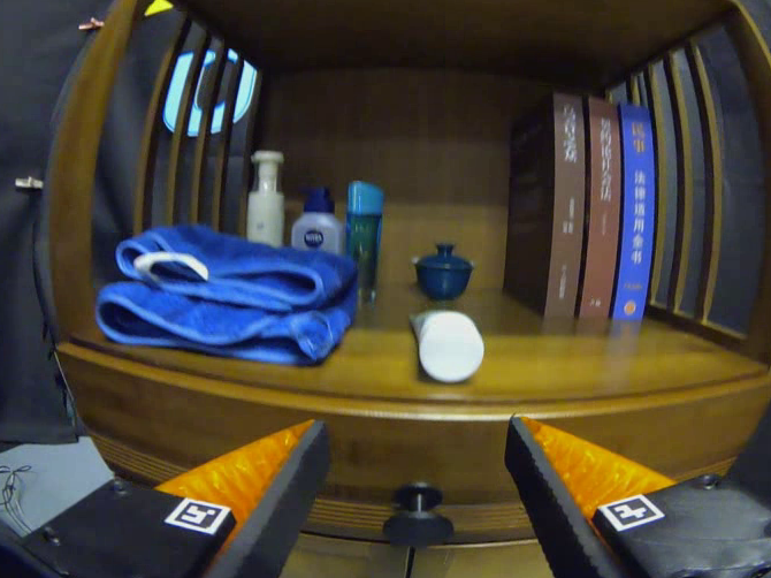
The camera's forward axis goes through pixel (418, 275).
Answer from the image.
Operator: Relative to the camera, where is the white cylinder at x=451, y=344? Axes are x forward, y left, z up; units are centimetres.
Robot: (21.8, -2.0, -4.7)
